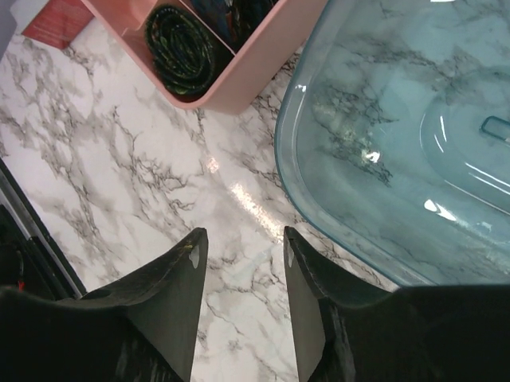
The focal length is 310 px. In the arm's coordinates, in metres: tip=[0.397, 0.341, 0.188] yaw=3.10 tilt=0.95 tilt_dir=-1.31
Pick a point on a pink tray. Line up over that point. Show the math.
Pink tray: pixel (288, 25)
Going straight down, the gripper lands at: (317, 215)
Error right in the image: about -0.009 m
Error up in the image: about 0.157 m
Image right, in the arm's axes = (cos(yaw), sin(yaw)) = (cos(3.10), sin(3.10)) = (-0.999, 0.042)
Image up, in the arm's axes = (-sin(yaw), cos(yaw)) = (-0.042, -0.999)
Move = error right * image right + error up * image up = -0.009 * (-0.999, 0.042) + 0.157 * (-0.042, -0.999) = (0.002, -0.157) m
Goal = tip + move = (0.397, 0.341) + (0.002, -0.157) = (0.399, 0.184) m
Distance to move = sqrt(0.002^2 + (-0.157)^2) = 0.157 m
Lined up before moving (within 0.02 m)? 0.157 >= 0.02, so no
